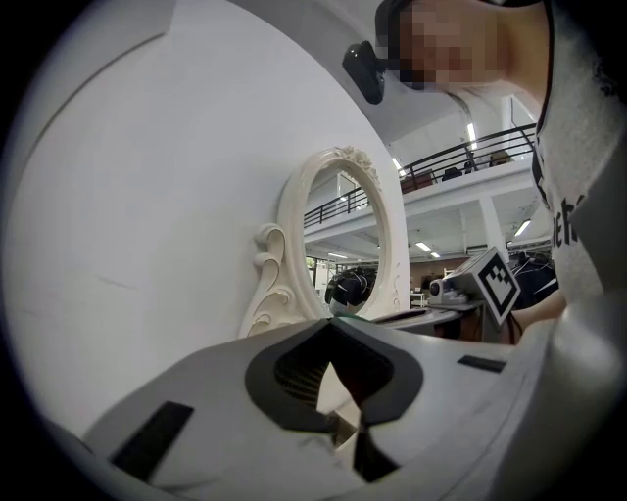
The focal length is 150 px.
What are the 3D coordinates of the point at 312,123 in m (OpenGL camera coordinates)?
(-0.024, 0.471, -0.453)

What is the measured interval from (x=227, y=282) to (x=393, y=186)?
1041mm

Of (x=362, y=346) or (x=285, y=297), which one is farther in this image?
(x=285, y=297)

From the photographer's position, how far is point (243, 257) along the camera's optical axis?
0.279 metres

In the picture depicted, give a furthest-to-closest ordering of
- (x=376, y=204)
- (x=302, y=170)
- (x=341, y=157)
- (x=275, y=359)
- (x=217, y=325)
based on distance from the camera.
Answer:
1. (x=376, y=204)
2. (x=341, y=157)
3. (x=302, y=170)
4. (x=217, y=325)
5. (x=275, y=359)

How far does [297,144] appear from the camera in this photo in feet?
1.304

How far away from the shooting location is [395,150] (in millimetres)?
3258

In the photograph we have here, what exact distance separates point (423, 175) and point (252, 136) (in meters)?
3.416

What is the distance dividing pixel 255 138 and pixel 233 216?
0.225m

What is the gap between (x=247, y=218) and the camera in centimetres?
29.1

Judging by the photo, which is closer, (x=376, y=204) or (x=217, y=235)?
(x=217, y=235)

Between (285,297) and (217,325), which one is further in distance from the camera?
(285,297)

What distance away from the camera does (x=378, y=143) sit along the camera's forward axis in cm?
88.4

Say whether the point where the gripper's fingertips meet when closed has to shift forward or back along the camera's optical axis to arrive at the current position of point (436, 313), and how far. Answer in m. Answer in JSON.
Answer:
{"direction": "forward", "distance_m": 0.025}

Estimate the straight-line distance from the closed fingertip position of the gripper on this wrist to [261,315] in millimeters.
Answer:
218

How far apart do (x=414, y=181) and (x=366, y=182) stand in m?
2.858

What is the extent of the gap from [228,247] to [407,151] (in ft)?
15.328

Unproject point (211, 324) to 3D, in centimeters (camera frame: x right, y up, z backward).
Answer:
(-20.0, -13.9, -22.3)

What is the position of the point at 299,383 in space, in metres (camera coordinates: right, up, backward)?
(-0.011, -0.080, -0.070)

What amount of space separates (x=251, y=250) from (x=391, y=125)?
13.612 ft

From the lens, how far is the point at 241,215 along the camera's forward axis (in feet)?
0.932

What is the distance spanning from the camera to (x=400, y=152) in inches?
128.88

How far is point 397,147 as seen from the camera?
3.170m

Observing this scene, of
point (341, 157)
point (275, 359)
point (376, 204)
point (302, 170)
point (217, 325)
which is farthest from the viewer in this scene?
point (376, 204)

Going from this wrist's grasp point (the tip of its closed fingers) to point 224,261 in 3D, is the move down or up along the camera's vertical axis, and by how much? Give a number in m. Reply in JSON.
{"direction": "up", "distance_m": 0.030}

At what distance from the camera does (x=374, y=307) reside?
497mm

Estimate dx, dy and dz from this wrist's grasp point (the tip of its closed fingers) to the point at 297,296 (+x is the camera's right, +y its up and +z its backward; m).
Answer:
(-0.056, -0.054, -0.213)
